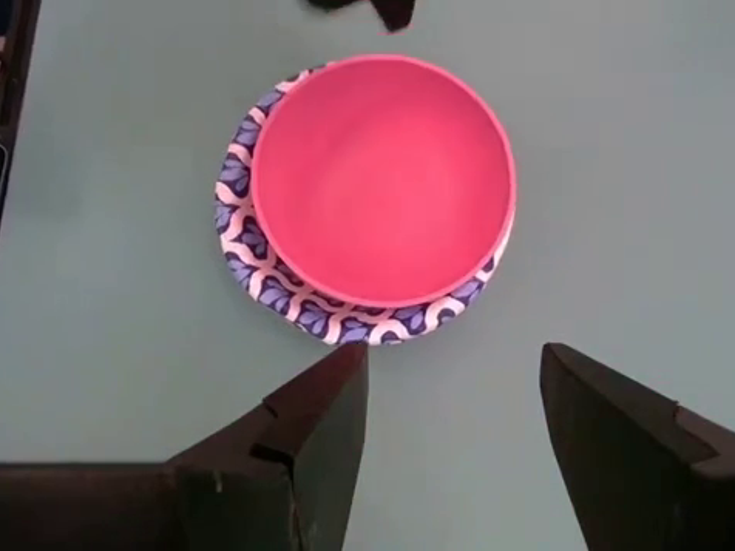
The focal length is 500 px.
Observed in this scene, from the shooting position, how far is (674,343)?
1.143 ft

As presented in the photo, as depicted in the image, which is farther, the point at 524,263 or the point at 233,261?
the point at 524,263

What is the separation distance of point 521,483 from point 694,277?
20.2cm

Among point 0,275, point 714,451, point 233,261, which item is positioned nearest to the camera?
point 714,451

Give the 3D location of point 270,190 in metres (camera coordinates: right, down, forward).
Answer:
(-0.054, -0.048, 0.292)

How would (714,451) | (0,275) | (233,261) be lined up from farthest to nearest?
(0,275)
(233,261)
(714,451)

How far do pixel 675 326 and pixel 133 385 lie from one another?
379 mm

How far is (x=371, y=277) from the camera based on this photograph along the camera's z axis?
30.6cm

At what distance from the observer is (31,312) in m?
0.344

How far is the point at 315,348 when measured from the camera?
344mm

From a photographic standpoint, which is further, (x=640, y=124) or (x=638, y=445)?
(x=640, y=124)

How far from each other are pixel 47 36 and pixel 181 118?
0.382ft

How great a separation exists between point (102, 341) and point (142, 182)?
4.38 inches

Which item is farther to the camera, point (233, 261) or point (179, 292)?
point (179, 292)

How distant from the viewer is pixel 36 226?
1.166 ft

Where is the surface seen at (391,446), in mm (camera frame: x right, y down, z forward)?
(16, 114, 331)

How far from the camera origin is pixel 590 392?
0.254 feet

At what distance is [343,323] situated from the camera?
303 millimetres

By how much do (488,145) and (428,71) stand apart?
56 millimetres

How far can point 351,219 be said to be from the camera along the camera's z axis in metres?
0.340

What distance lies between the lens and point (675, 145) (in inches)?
14.81

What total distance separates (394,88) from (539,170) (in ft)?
0.438

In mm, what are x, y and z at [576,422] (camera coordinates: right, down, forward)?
(36, 25, 83)
